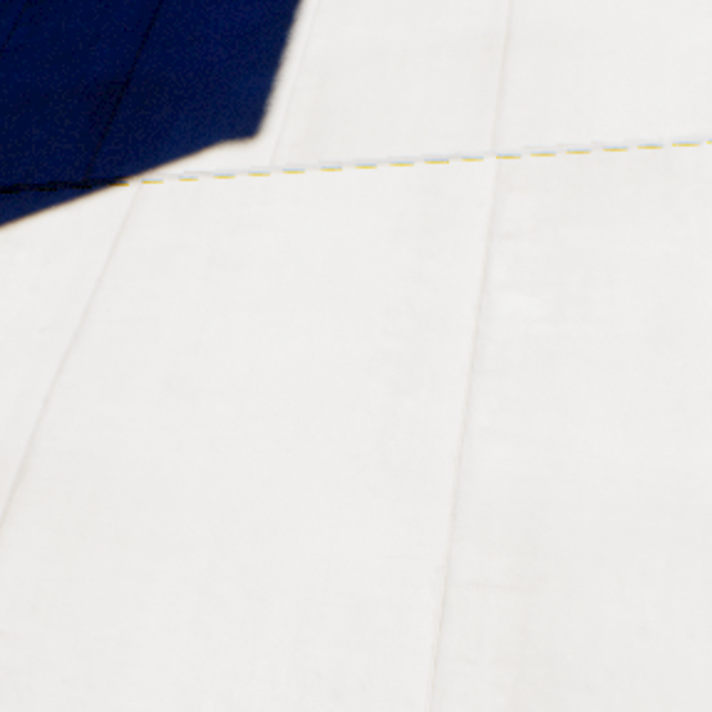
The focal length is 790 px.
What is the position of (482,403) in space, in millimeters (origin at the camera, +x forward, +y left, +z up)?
(3477, -537, -229)

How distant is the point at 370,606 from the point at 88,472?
1.55 metres

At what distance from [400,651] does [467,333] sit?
4.96ft

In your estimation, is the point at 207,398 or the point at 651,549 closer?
the point at 651,549

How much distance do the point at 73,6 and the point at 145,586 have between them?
497 cm

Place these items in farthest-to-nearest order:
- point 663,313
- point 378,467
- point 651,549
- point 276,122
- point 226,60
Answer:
point 226,60
point 276,122
point 663,313
point 378,467
point 651,549

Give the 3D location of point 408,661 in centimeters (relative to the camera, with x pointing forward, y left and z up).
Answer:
(285, -19, -115)

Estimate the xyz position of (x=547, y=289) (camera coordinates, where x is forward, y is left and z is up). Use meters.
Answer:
(3.82, -0.87, 0.27)

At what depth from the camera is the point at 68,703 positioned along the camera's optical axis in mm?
3018

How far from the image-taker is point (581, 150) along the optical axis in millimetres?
4348

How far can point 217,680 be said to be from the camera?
2951mm

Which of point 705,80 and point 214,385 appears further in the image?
point 705,80

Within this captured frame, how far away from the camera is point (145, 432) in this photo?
147 inches

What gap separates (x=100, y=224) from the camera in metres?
4.82

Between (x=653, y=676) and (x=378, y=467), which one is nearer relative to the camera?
(x=653, y=676)

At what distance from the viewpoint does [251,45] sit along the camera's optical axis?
5.58m

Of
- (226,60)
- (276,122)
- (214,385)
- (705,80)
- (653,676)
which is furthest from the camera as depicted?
(226,60)

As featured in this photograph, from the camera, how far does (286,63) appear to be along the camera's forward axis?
212 inches

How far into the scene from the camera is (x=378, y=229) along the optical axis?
4.30 metres

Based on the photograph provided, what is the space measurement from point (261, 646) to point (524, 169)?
277 cm

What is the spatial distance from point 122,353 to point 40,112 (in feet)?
8.13

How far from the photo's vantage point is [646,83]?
4555 millimetres

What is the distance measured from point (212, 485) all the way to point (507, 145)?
242cm
